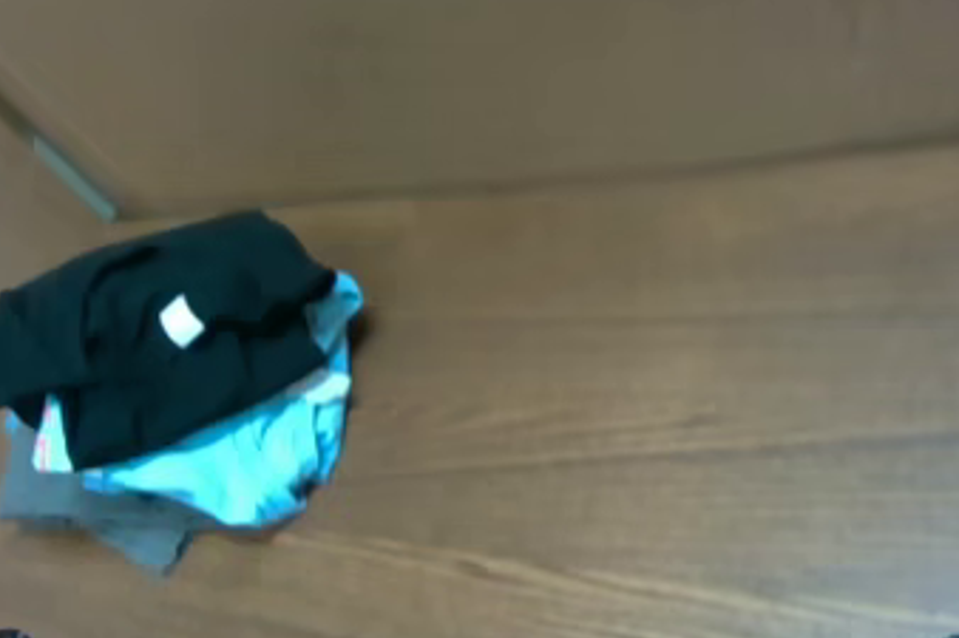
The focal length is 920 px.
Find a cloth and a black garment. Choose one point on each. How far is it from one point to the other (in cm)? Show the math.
Cloth: pixel (143, 523), depth: about 75.6 cm
Black garment: pixel (75, 344), depth: about 71.2 cm
Offset in the image plane: about 15.2 cm
Depth offset = 75.6 - 71.2 = 4.4 cm
Distance = sqrt(offset in the image plane^2 + depth offset^2) = sqrt(15.2^2 + 4.4^2) = 15.8 cm
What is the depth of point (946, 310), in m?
0.605
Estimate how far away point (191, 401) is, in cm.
70.4
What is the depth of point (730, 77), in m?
0.695
